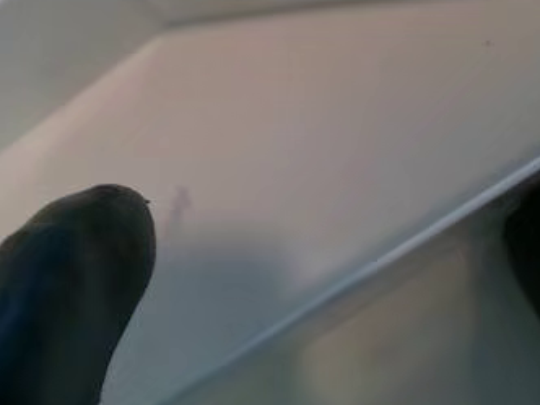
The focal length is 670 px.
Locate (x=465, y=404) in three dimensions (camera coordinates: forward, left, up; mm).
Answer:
(101, -29, -29)

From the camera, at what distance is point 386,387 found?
10.6 centimetres

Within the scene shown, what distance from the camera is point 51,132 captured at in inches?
5.70

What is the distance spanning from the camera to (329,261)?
112 millimetres

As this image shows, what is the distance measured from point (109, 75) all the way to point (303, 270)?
0.206 ft

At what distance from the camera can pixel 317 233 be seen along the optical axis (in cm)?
11.5

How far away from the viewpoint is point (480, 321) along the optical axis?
0.10 meters

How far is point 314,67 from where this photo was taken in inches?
4.90

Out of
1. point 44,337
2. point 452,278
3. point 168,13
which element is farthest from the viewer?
point 168,13

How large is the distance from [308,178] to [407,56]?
0.03 metres

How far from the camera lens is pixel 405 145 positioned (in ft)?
0.37

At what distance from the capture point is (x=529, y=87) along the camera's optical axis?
0.11 m

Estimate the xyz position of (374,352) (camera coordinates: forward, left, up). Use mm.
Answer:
(107, -16, -23)

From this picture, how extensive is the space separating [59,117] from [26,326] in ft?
0.28

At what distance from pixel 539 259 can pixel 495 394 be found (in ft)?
0.07

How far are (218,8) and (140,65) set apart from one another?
22 millimetres

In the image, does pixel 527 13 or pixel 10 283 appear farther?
pixel 527 13

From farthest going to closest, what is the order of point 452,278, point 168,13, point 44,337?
1. point 168,13
2. point 452,278
3. point 44,337

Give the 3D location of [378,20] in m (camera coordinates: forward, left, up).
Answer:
(0.122, -0.020, 0.034)

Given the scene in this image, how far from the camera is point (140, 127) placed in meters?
0.14

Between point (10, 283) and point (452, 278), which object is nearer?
point (10, 283)

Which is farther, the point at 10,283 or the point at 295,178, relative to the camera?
the point at 295,178
